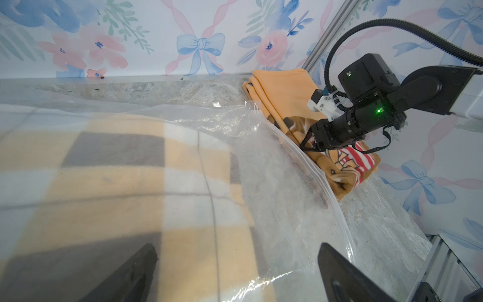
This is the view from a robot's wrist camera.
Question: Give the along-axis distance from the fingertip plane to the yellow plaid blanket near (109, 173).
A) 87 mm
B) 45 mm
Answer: A)

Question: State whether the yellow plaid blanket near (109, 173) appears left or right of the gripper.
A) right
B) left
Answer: B)

